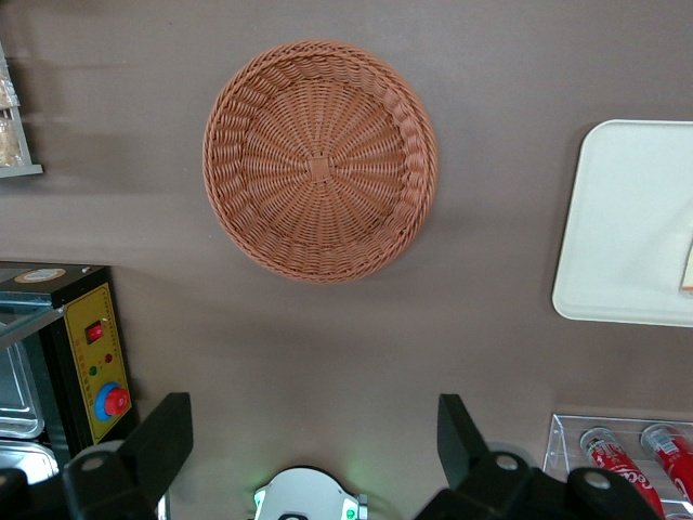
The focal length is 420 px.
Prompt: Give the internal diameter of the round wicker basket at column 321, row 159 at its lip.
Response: 10.8 inches

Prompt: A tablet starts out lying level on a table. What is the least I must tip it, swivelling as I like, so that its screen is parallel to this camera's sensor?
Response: 19°

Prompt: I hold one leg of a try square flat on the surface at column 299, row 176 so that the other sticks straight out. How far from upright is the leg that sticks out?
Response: 1°

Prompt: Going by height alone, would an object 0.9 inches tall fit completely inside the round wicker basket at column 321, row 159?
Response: yep

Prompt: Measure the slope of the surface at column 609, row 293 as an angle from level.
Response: 0°

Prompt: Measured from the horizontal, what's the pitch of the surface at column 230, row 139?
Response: 58°

